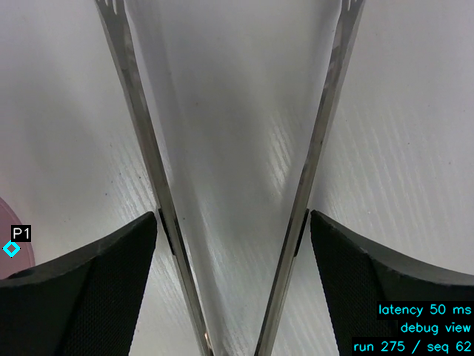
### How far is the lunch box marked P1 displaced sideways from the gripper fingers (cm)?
11.3 centimetres to the left

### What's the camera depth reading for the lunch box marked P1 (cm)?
14.7 centimetres

